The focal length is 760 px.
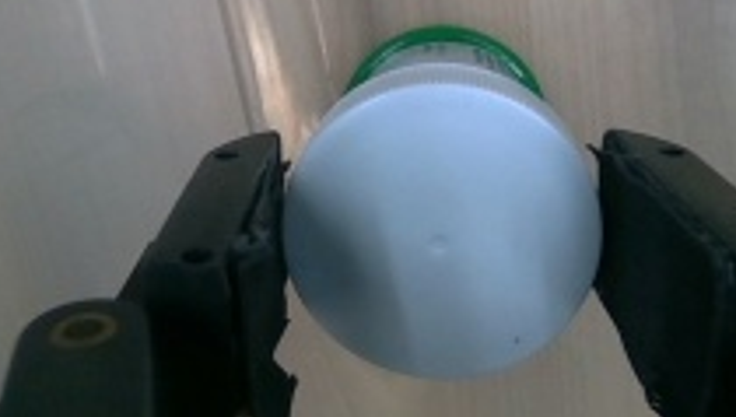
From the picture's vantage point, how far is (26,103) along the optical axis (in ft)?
0.50

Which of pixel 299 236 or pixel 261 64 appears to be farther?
pixel 261 64

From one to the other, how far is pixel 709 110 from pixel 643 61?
16 millimetres

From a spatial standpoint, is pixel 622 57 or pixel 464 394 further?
pixel 464 394

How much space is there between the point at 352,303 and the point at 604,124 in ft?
0.25

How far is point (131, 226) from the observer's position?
16.0cm

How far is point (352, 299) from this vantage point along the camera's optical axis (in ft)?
0.29

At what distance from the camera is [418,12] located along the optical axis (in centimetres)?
13.9

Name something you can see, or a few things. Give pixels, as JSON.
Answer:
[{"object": "green cap", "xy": [443, 47]}]

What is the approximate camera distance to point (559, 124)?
0.09 m

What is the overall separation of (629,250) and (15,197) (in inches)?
4.96

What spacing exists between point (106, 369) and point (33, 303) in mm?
116

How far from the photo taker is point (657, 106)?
0.14m

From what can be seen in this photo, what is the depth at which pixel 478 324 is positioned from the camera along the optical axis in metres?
0.09

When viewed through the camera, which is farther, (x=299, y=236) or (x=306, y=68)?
(x=306, y=68)

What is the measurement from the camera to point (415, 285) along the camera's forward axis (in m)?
0.09

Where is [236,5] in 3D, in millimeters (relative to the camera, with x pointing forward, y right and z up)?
(141, -25, 38)

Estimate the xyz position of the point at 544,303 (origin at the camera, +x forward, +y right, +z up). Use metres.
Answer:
(0.089, 0.020, -0.011)
